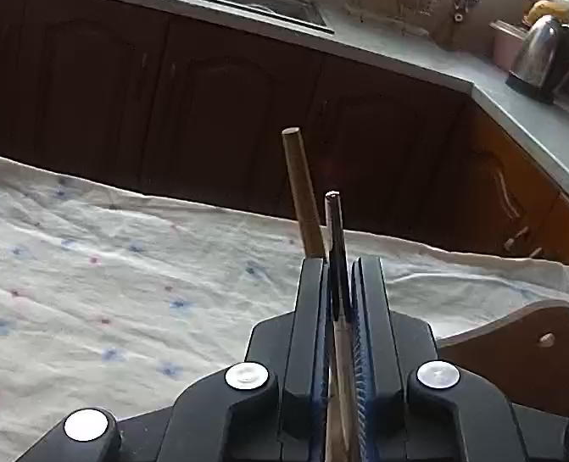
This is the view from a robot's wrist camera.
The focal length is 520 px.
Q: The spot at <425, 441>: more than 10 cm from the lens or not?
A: No
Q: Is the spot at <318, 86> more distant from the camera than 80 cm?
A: Yes
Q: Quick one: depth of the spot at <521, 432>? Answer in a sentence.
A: That's 7.3 cm.
